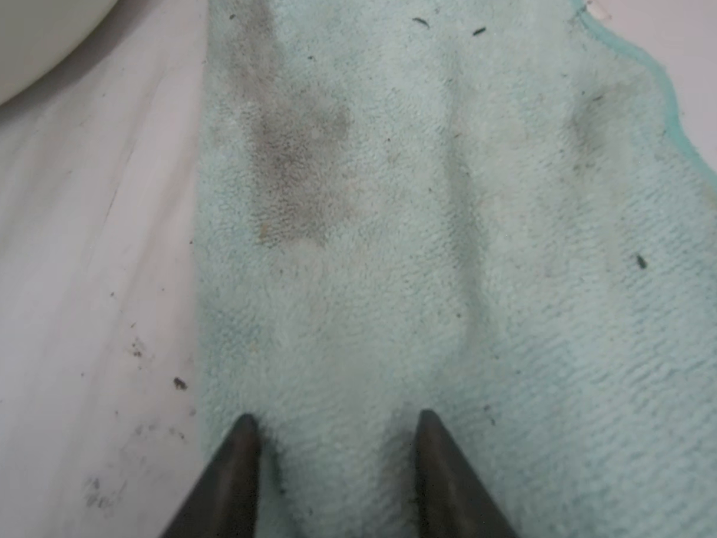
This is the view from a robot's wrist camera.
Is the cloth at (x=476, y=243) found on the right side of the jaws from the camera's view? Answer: yes
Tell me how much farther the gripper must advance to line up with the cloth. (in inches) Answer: roughly 1.3 inches
